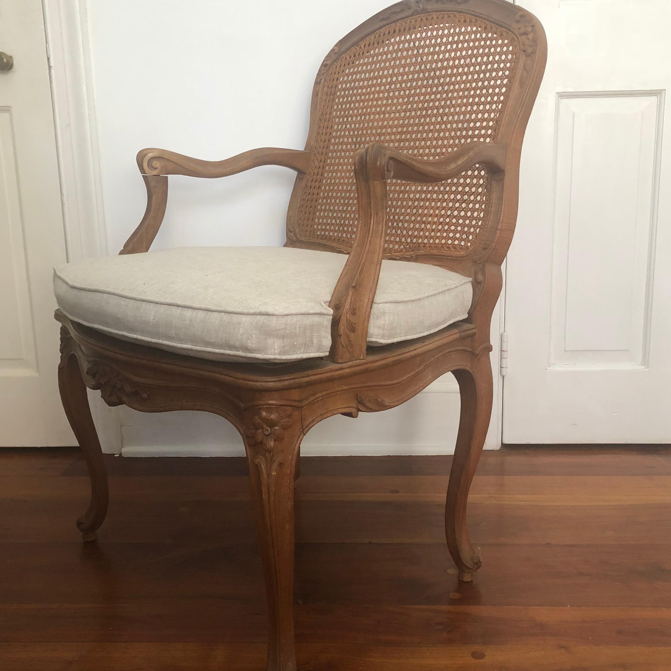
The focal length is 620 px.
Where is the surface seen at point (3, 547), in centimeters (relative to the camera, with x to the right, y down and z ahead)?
(-65, 41, 121)

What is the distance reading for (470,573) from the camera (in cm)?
108

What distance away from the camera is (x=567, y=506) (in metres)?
1.33

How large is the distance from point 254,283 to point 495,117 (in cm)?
58

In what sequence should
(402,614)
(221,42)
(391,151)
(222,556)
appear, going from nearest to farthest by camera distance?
(391,151), (402,614), (222,556), (221,42)

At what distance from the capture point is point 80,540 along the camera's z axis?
4.08 feet

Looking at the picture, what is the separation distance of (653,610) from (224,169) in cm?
112

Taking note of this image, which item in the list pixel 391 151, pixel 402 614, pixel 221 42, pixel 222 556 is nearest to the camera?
pixel 391 151

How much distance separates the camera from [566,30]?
1464 mm

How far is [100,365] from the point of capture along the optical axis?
0.94 meters

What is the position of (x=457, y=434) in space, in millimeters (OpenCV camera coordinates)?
(229, 186, 1159)

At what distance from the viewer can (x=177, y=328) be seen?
30.1 inches

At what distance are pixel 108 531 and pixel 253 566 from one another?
0.35 metres

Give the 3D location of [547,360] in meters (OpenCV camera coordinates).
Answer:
(0.55, 0.07, 1.60)

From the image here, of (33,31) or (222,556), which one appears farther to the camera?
(33,31)

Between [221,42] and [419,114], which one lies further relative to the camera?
[221,42]

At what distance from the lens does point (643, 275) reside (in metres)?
1.56

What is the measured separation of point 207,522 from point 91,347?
0.52 meters

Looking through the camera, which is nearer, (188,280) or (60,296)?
(188,280)

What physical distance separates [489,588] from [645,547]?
1.13 feet

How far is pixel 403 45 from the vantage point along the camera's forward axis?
1265 mm

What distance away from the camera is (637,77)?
147 centimetres

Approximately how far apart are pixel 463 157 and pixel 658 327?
3.16ft
